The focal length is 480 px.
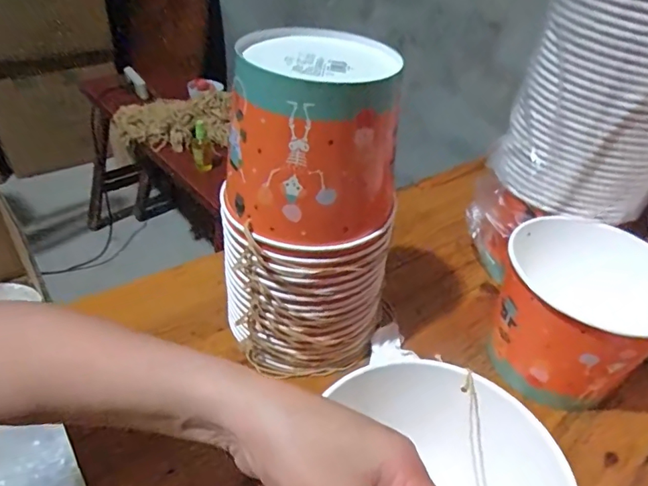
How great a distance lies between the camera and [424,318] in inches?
22.21

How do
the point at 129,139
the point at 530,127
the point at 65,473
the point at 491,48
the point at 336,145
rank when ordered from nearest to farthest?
the point at 336,145 → the point at 530,127 → the point at 65,473 → the point at 491,48 → the point at 129,139

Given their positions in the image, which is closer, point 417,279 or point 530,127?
point 530,127

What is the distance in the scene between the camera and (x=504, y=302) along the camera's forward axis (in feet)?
1.539

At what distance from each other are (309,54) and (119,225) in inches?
60.24

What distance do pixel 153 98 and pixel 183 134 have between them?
0.181 meters

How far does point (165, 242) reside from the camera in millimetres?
1650

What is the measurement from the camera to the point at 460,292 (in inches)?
23.59

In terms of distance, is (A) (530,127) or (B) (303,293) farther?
(A) (530,127)

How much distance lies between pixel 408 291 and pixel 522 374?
0.174 metres

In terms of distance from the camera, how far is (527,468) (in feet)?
0.955

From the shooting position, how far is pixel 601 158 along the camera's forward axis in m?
0.468

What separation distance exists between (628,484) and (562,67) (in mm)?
384

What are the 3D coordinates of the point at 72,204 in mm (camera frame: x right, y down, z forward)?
(-856, -132, 1673)

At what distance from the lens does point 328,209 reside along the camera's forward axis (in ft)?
1.252

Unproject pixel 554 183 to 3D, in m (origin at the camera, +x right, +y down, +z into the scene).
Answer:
(0.242, -0.062, 0.497)

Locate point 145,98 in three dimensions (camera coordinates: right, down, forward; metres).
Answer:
(-0.514, -0.416, 1.411)

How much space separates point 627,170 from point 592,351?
188 mm

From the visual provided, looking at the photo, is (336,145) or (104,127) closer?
(336,145)

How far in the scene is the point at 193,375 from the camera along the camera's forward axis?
0.810 ft

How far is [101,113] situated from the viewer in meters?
1.623

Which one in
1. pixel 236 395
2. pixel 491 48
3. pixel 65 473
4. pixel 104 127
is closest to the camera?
pixel 236 395
